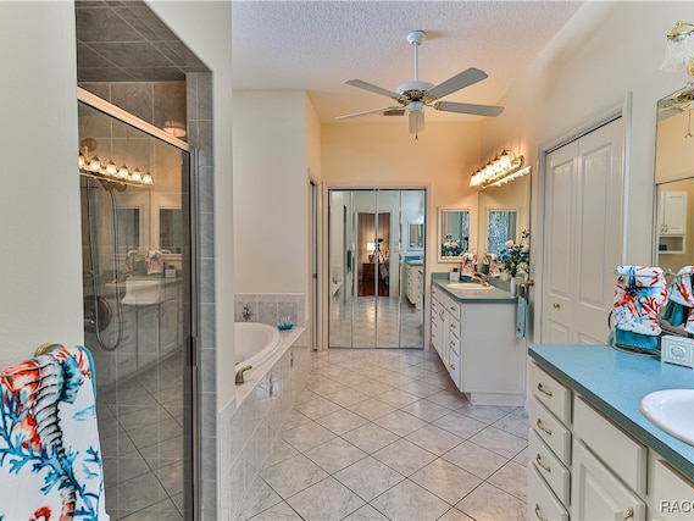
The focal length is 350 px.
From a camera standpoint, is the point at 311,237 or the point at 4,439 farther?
the point at 311,237

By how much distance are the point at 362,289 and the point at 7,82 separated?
4.04m

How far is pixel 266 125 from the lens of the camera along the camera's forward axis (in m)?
3.48

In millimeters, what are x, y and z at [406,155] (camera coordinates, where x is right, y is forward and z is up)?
(759, 4357, 1321)

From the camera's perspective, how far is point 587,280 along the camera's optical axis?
6.82 feet

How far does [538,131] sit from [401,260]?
2211 mm

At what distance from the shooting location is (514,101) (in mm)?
3177

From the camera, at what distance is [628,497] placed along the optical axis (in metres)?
0.91

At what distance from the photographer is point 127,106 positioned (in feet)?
5.47

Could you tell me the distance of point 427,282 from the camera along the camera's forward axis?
436 cm

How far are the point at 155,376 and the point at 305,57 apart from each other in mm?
2536

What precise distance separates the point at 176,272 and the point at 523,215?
9.14 ft

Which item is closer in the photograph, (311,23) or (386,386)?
(311,23)

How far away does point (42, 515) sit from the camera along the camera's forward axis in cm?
59

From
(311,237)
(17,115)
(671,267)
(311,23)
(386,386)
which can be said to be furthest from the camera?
(311,237)

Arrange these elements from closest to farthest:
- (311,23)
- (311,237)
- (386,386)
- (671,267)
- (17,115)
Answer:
(17,115)
(671,267)
(311,23)
(386,386)
(311,237)

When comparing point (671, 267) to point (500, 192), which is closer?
point (671, 267)

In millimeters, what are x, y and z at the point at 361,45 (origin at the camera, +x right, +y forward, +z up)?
(114, 2607, 1610)

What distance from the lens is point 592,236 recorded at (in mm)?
2042

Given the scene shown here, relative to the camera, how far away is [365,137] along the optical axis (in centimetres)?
435

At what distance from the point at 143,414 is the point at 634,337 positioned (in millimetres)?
2087

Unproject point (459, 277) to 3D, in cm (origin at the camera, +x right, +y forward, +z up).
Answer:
(136, 415, -21)

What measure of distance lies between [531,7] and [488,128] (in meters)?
1.86
